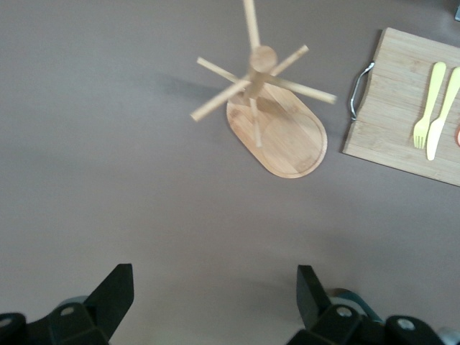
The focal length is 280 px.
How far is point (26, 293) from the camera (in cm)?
60.3
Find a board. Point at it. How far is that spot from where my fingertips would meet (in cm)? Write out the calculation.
Where the fingertips would meet: at (214, 280), depth ≈ 16.4 cm
Board: at (392, 108), depth ≈ 52.0 cm
Forward = object depth - fingertip depth = 52.0 - 16.4 = 35.6 cm
Right of the fingertips ≈ 31.1 cm
Down from the fingertips ≈ -18.9 cm
Distance = √(forward² + right² + down²) = √(35.6² + 31.1² + (-18.9)²) = 50.9 cm
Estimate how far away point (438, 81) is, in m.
0.508
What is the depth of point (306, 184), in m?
0.560
